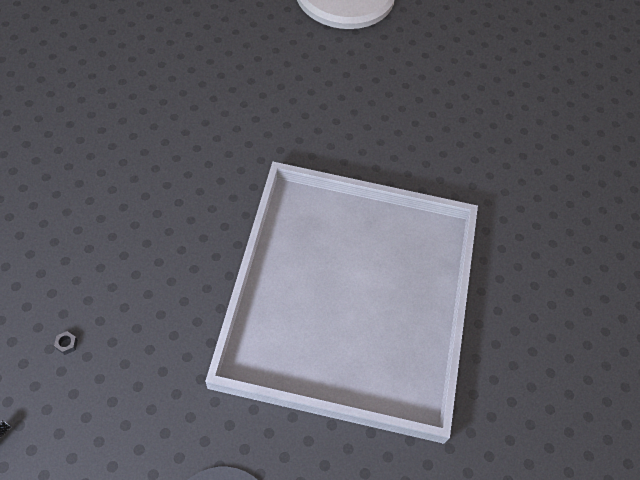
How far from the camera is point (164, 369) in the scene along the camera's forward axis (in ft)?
1.925

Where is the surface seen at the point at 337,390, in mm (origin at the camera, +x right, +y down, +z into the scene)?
(15, 127, 584)

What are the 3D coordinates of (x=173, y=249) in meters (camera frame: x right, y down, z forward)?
(-0.136, 0.009, 0.642)

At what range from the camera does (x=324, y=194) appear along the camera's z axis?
2.224 feet

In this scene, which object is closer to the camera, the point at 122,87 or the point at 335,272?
the point at 335,272

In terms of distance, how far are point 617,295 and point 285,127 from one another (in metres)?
0.364

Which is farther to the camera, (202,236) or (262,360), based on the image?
(202,236)

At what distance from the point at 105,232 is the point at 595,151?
0.505 metres

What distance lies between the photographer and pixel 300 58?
76.5 cm

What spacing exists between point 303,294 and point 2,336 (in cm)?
26.1

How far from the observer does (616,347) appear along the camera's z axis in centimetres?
62.3

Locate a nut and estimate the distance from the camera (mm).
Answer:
(61, 339), 589 mm

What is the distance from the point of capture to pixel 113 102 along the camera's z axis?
71.9 cm

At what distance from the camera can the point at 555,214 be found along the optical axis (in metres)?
0.688

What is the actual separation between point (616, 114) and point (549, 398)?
0.341 metres

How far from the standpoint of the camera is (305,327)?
0.610m

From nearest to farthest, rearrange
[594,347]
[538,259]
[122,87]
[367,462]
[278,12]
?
[367,462], [594,347], [538,259], [122,87], [278,12]

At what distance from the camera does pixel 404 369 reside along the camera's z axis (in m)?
0.597
